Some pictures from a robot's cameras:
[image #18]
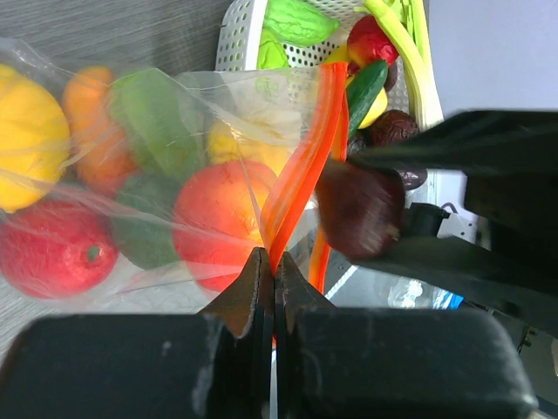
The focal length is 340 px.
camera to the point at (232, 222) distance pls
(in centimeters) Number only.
20.4
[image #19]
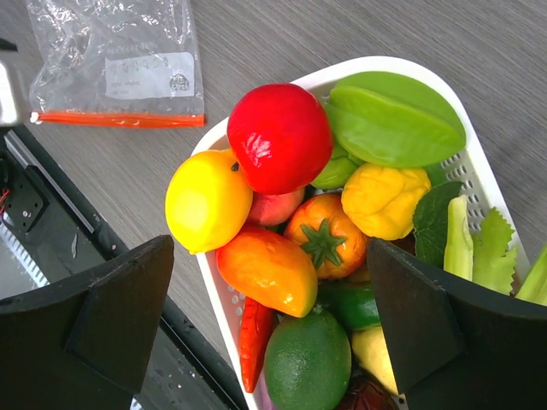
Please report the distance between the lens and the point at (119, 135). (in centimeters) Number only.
43.4
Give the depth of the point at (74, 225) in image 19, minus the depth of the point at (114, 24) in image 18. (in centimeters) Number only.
19.3
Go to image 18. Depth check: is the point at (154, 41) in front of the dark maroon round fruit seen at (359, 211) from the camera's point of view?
No.
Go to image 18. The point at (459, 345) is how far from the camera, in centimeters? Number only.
3.2
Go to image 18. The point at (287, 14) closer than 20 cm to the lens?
No.
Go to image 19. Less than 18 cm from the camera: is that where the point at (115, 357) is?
Yes.
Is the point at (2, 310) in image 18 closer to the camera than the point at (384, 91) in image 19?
No.
